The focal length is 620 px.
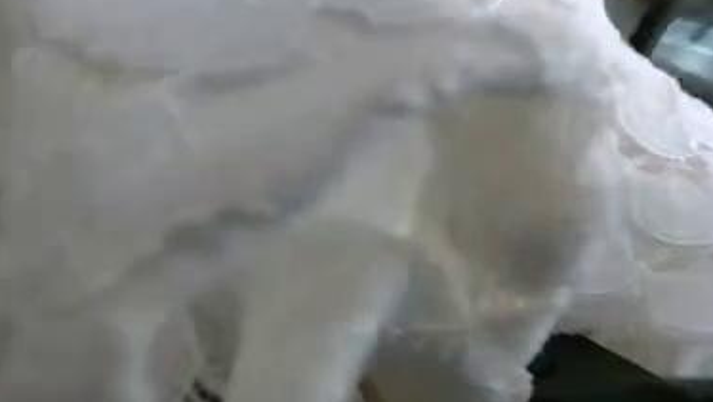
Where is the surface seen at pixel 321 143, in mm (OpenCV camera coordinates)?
(-4, -6, 68)

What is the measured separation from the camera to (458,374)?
0.071 m

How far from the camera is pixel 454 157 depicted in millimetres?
72

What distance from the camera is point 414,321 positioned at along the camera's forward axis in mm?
70

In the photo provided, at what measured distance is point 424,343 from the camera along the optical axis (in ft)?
0.230

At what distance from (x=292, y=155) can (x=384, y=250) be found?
0.014 meters

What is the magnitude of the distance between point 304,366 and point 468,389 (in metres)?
0.019

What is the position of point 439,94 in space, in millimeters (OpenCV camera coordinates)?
(9, -12, 70)

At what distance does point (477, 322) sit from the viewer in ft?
0.234

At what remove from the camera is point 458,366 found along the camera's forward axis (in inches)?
2.78

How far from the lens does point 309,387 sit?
0.063m

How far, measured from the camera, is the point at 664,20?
361.4cm

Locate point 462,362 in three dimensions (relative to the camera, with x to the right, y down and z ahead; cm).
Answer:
(1.1, 1.7, 7.0)

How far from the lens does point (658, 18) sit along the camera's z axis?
3.609m

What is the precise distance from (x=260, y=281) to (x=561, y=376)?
3.1 centimetres
